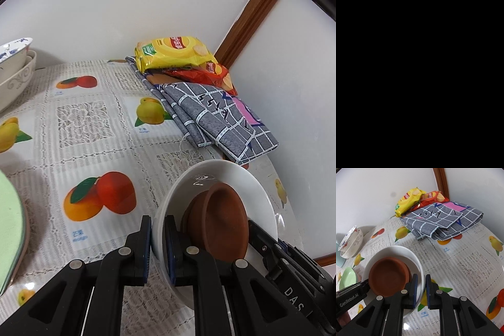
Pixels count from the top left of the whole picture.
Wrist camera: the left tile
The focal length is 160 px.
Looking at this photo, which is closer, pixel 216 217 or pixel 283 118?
pixel 216 217

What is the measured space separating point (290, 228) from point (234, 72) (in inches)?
21.91

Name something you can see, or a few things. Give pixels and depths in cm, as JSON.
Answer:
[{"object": "folded grey checked cloth", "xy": [214, 119], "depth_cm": 23.1}, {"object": "white bowl", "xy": [227, 176], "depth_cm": 13.9}]

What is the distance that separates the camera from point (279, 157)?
44.4cm

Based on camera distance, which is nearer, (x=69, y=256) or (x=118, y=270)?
(x=118, y=270)

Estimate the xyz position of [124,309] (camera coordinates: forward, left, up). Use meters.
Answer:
(0.111, 0.042, -0.147)

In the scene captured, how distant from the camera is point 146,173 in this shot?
20.2 centimetres

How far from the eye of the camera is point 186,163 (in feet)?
0.772

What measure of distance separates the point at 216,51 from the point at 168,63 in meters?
0.339

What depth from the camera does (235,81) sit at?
20.02 inches

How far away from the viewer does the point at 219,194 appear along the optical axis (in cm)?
12.4

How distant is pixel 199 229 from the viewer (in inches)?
3.70

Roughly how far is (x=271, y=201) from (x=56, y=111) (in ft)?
1.424

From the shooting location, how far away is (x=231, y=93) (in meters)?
0.372

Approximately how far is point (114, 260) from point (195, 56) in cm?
38.9

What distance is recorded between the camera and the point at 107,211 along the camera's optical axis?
0.526 feet

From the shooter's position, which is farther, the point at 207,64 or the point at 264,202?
the point at 207,64

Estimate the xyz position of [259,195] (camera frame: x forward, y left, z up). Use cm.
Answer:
(13.7, -9.1, -2.5)
